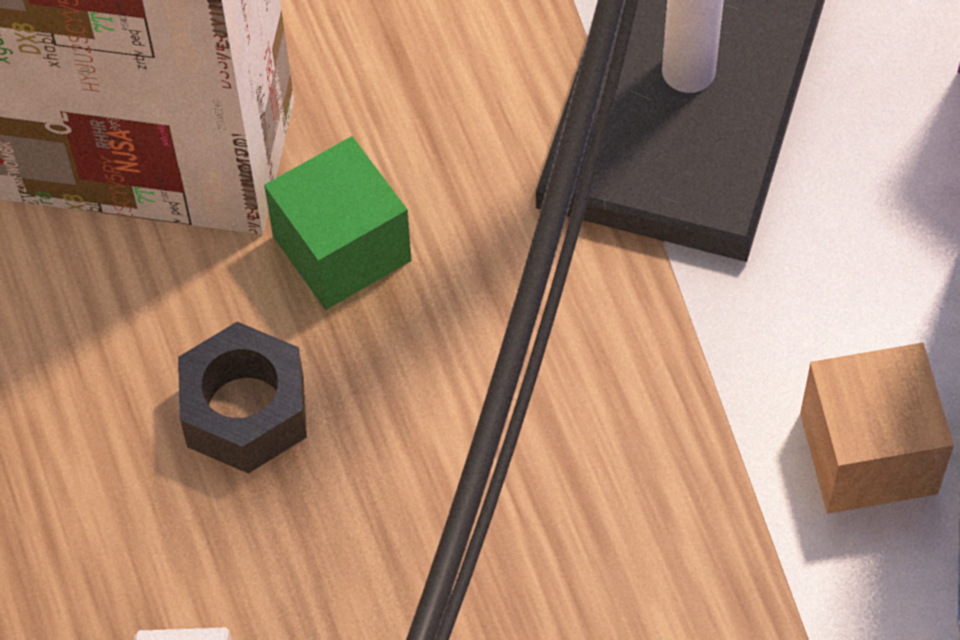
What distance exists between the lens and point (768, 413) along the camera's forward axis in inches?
33.86

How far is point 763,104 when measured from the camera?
0.90 metres

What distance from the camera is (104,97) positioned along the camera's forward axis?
0.83 metres

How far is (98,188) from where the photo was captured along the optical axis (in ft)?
2.90

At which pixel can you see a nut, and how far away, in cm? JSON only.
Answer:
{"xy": [232, 364], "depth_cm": 86.0}

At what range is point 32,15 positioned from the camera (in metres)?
0.80

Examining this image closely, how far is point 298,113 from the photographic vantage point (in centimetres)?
91.7

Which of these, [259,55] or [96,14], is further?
[259,55]

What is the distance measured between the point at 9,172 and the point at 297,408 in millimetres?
131

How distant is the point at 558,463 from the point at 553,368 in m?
0.03

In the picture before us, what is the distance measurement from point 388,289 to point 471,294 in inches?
1.08

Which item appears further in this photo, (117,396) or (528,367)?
(117,396)

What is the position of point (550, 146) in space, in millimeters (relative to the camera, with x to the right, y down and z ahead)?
(24, -59, 909)

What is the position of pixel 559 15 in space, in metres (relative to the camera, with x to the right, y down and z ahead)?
(0.028, -0.106, 0.934)

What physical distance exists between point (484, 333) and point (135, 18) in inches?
6.41

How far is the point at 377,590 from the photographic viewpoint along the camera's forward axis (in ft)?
2.74

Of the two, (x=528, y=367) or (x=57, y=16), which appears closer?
(x=528, y=367)

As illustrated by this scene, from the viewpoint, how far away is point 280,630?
0.83 metres

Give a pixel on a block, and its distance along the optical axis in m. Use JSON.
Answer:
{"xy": [339, 222], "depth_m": 0.858}
